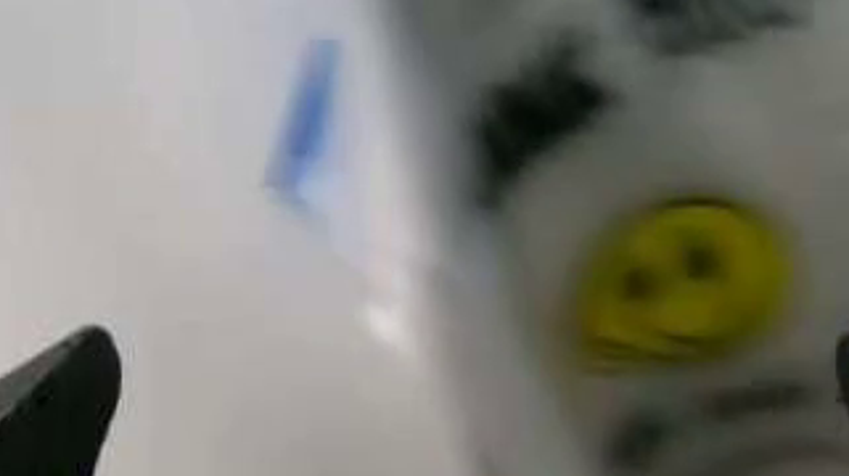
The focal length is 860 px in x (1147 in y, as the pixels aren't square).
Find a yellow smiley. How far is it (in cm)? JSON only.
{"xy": [688, 284], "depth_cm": 37.9}
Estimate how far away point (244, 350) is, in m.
0.543
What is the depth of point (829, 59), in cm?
31.1
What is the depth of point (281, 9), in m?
0.441
